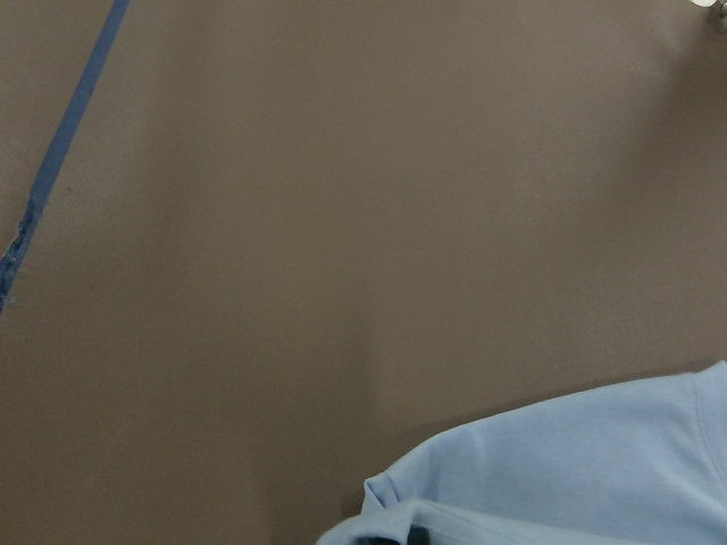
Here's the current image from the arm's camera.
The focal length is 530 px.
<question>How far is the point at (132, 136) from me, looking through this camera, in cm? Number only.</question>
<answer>27.8</answer>
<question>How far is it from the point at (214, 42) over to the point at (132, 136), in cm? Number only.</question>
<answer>7.7</answer>
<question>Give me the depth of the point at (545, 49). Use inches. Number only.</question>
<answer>12.6</answer>
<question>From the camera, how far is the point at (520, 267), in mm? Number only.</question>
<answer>260</answer>
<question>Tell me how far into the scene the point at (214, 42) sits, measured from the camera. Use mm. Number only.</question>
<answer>307</answer>
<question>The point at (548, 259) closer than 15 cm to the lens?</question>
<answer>No.</answer>
